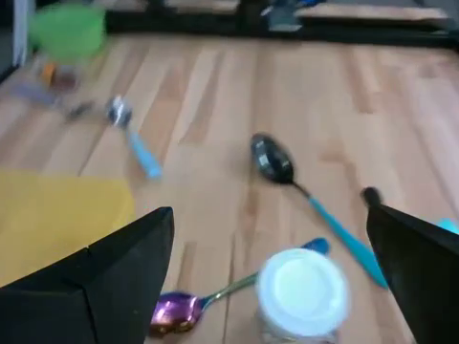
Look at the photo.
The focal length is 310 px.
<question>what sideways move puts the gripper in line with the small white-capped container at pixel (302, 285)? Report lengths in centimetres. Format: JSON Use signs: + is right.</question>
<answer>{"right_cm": 1.6}</answer>
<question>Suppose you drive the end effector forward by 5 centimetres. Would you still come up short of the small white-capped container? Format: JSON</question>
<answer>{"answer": false}</answer>
